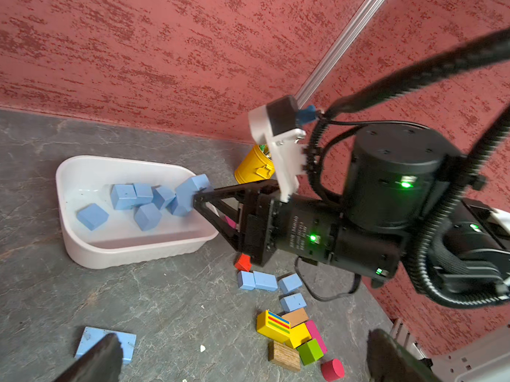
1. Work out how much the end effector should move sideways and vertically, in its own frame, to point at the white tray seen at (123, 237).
Left 197 mm / down 142 mm.
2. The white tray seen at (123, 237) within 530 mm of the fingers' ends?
Yes.
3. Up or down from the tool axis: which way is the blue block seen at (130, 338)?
Down.
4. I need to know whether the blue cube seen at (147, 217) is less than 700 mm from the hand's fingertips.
Yes.
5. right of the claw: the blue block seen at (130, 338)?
No.
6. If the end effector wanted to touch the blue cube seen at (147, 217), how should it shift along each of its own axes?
Left 161 mm / down 121 mm / forward 299 mm.
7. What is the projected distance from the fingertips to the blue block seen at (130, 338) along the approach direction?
145 mm.
